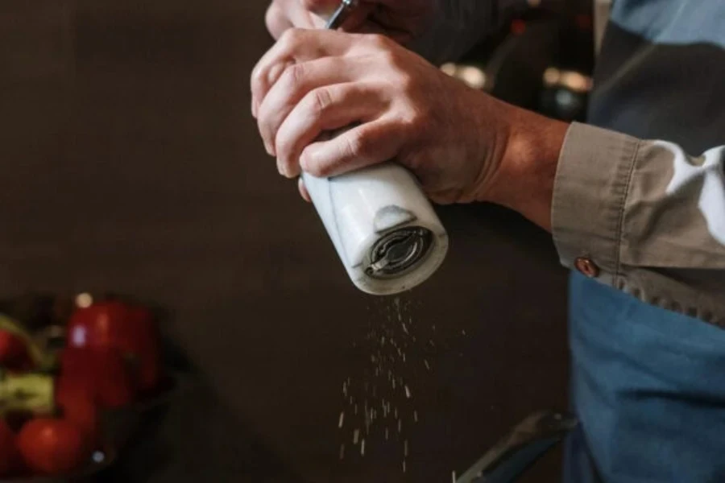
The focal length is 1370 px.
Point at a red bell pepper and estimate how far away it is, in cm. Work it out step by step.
Pixel: (119, 336)
Opposite edges: (76, 309), (159, 361)
Span in pixels = √((159 − 76)² + (361 − 309)²) = 98 px
Physical span ≈ 8.0 cm
Distance from the camera = focal length × physical span ÷ span in pixels = 1370 × 8.0 ÷ 98 = 111.8 cm
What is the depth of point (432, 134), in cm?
68.6
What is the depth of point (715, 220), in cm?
69.0
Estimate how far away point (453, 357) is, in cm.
112.9
